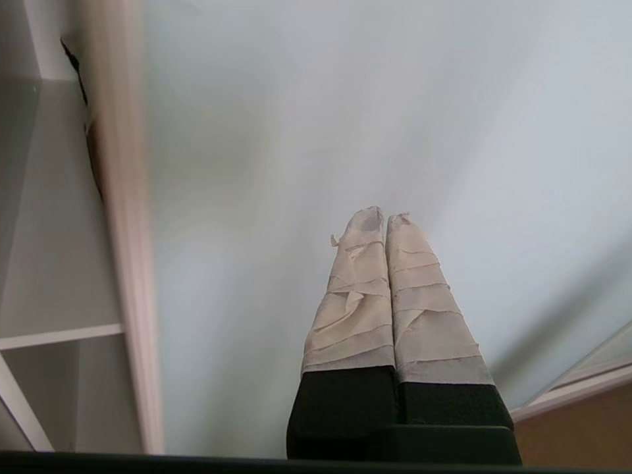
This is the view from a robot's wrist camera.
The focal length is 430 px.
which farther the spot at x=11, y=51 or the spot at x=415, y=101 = The spot at x=11, y=51.
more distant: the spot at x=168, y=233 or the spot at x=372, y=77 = The spot at x=168, y=233.
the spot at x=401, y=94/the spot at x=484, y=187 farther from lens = The spot at x=484, y=187.
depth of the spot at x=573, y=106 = 28.3 cm.
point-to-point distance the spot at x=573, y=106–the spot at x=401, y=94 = 13.4 cm.
